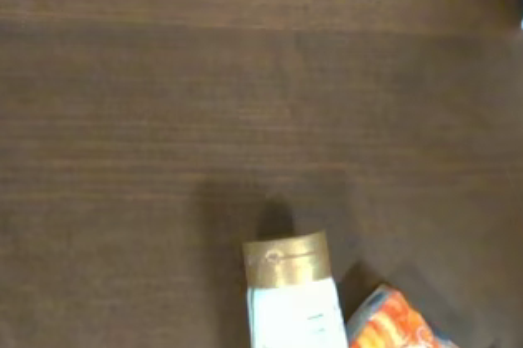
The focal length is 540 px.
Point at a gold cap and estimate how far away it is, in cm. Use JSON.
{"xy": [286, 262], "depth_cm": 28.8}
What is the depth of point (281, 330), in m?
0.290
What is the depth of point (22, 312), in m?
0.300
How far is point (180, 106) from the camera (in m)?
0.318
